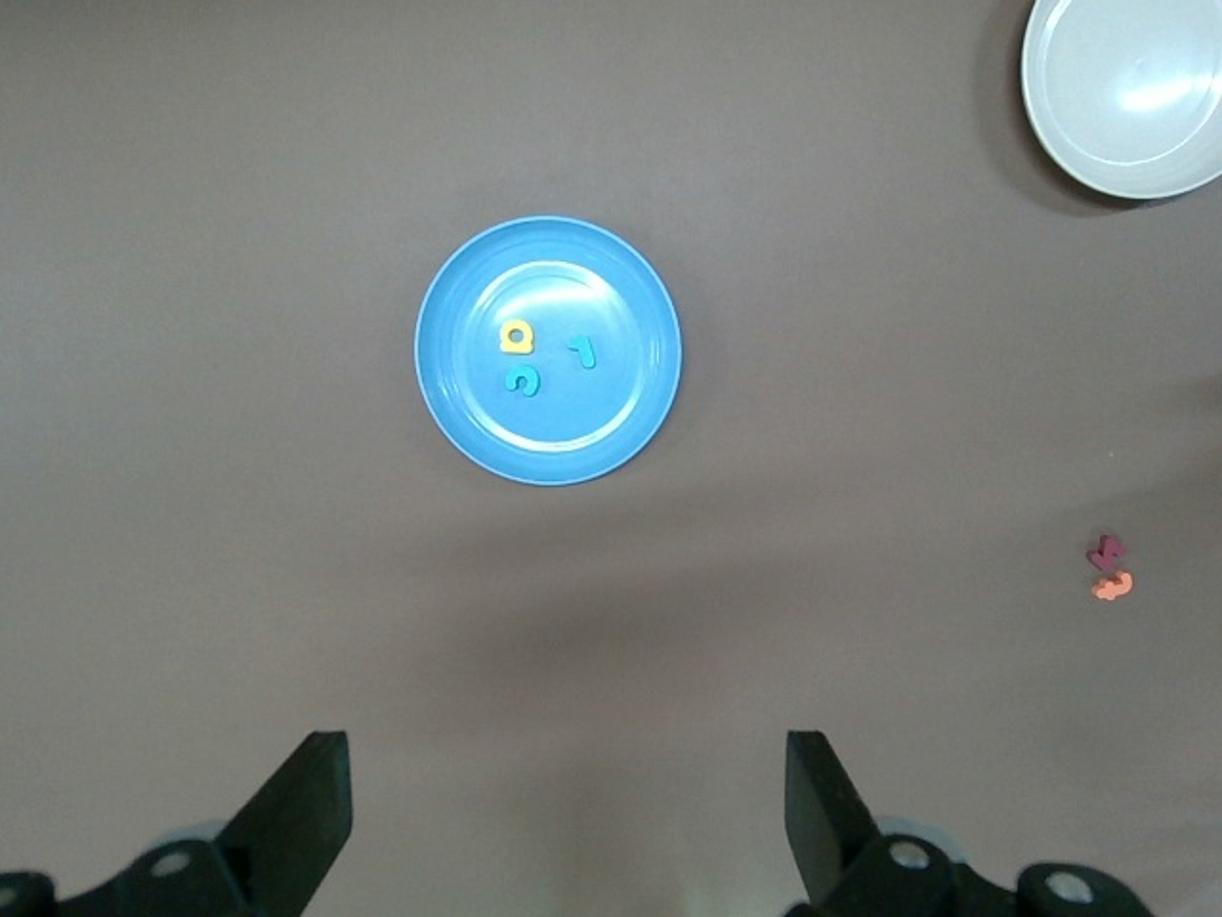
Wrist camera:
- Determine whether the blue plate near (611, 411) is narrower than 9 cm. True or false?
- false
